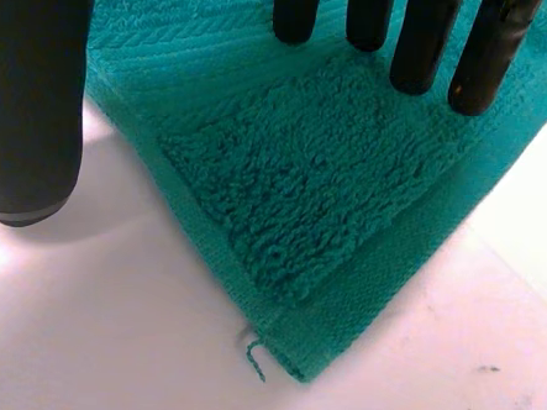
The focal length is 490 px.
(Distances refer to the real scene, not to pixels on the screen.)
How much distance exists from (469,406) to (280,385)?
47mm

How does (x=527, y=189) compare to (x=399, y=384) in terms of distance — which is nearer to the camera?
(x=399, y=384)

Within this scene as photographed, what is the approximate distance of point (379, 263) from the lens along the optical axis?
0.125 meters

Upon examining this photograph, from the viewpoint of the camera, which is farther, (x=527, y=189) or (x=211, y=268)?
(x=527, y=189)

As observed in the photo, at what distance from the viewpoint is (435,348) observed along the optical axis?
0.395 ft

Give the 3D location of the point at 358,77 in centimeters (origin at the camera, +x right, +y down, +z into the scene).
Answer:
(2.9, -4.3, 16.0)

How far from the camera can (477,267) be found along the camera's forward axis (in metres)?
0.139

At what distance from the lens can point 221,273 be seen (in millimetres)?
114

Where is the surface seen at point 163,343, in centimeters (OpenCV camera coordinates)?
(-2.2, 2.8, 10.1)

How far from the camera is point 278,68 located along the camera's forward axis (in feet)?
0.499

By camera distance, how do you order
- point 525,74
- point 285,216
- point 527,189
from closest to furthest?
point 285,216 < point 527,189 < point 525,74

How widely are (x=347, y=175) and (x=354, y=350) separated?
0.151ft

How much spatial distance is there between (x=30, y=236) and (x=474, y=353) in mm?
108

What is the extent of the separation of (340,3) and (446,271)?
4.52 inches

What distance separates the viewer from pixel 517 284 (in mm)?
140

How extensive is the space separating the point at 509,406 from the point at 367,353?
3.8cm

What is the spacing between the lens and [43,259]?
0.341 feet

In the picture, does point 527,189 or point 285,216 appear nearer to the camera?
point 285,216

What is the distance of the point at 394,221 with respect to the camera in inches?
5.18

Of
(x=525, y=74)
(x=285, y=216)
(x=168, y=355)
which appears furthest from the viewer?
(x=525, y=74)

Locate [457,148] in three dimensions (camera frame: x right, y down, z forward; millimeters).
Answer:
(60, -18, 155)

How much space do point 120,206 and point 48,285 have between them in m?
0.024

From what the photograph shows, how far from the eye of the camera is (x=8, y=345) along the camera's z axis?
9.4 centimetres
